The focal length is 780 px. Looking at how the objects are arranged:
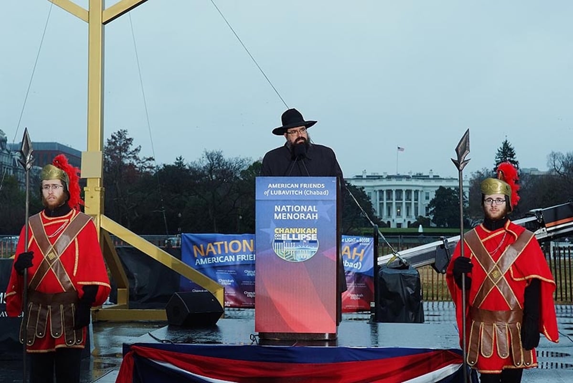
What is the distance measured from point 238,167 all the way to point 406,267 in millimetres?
30779

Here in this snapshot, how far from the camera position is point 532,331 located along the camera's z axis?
479 cm

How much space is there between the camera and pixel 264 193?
17.6 feet

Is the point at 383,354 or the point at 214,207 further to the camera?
the point at 214,207

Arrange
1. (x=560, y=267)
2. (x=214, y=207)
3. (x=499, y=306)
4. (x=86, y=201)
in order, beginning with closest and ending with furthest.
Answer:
(x=499, y=306), (x=86, y=201), (x=560, y=267), (x=214, y=207)

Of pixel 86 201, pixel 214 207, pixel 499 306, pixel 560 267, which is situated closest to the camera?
pixel 499 306

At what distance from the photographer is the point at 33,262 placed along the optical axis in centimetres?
523

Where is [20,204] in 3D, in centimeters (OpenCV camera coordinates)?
(-1305, 62, 3819)

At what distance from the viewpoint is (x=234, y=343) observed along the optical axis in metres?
5.53

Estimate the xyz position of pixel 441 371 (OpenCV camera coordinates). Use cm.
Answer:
(105, 122, 530)

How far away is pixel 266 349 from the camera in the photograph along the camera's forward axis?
5.30 metres

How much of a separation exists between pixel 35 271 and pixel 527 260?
3.22 metres

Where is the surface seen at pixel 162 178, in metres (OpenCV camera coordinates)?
(-6.50, -0.66, 40.91)

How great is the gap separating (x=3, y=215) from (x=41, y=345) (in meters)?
33.1

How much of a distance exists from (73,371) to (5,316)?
3.79m

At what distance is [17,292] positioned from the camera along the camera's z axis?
209 inches

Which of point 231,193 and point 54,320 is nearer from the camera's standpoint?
point 54,320

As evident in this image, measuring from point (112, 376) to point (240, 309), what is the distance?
24.1 feet

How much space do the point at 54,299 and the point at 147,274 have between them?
1059 cm

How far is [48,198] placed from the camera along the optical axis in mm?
5293

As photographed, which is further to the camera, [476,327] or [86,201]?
[86,201]

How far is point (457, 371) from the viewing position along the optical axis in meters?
5.34

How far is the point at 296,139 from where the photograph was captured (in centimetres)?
585
